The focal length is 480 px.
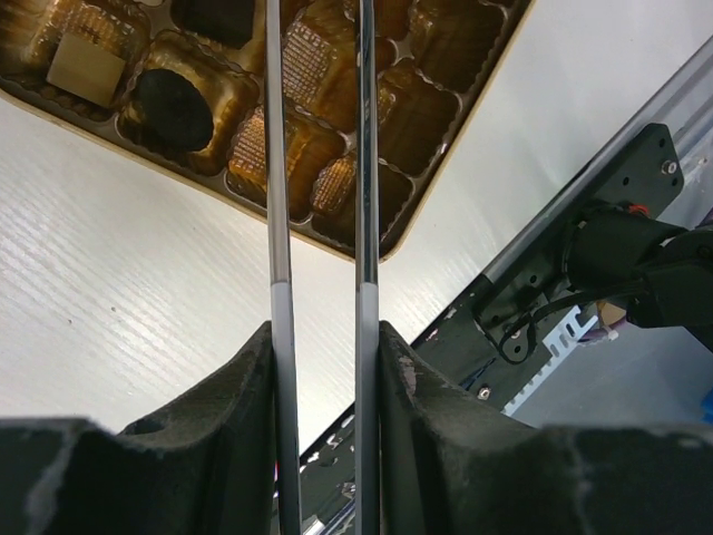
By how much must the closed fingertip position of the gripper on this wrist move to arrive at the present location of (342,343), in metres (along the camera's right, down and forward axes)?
(0.000, 0.030, 0.160)

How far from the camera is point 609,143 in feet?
1.159

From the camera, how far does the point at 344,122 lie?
0.212 m

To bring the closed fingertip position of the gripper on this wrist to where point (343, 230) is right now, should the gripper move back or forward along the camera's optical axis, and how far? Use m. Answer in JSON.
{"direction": "forward", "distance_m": 0.079}

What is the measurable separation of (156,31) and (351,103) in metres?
0.084

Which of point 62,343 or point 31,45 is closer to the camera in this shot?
point 31,45

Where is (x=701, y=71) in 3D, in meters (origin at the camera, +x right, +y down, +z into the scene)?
(0.257, -0.146, 0.369)

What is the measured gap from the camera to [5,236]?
206mm

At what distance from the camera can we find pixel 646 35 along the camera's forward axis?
33.3 cm

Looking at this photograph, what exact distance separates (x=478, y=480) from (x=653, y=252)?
0.306m

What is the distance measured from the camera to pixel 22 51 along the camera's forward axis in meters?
0.163

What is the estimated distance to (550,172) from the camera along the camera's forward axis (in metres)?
0.338

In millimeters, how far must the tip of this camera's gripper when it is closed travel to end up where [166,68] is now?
121

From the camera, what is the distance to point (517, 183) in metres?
0.328

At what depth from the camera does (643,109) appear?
356mm

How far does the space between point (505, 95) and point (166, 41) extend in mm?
203

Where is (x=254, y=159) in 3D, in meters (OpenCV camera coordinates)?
(-0.045, -0.047, 0.211)

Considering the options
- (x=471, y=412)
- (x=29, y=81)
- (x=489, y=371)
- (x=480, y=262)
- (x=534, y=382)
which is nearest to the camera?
(x=471, y=412)

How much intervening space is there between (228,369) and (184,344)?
0.175 m

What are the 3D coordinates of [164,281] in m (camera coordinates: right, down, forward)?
(-0.100, 0.007, 0.245)

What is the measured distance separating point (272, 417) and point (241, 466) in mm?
35

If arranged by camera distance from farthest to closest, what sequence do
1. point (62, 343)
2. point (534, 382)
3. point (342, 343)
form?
1. point (534, 382)
2. point (342, 343)
3. point (62, 343)

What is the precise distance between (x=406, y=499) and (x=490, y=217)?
0.281 m

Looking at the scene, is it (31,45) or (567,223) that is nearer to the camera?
(31,45)

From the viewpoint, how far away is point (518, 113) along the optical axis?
0.309m

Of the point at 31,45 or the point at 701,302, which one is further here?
the point at 701,302

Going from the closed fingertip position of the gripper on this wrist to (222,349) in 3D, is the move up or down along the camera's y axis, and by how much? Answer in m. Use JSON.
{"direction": "down", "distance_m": 0.028}
